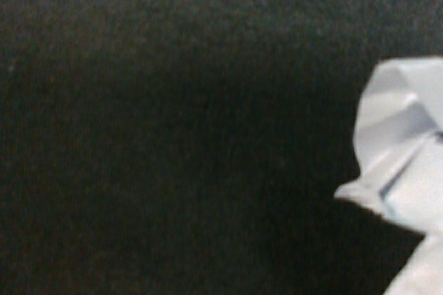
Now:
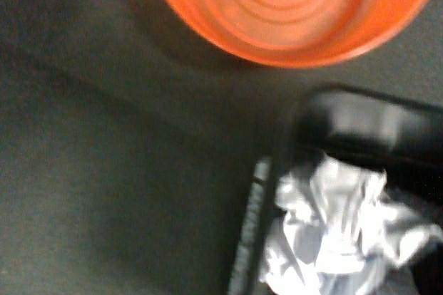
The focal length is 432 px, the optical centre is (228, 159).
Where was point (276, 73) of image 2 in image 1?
out of view
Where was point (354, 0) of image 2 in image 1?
out of view
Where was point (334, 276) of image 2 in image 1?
out of view
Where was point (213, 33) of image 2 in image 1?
out of view
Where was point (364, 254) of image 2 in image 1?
out of view
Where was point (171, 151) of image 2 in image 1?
out of view
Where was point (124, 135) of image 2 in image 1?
out of view
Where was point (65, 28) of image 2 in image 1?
out of view
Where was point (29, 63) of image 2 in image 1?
out of view
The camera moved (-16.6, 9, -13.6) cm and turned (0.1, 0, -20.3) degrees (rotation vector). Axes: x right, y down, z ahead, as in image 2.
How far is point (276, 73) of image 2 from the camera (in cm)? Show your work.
Match in image 1: out of view, so can't triangulate
Depth ~ 21.3 cm
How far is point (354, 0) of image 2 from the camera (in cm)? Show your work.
Match in image 1: out of view, so can't triangulate
Depth ~ 21.0 cm
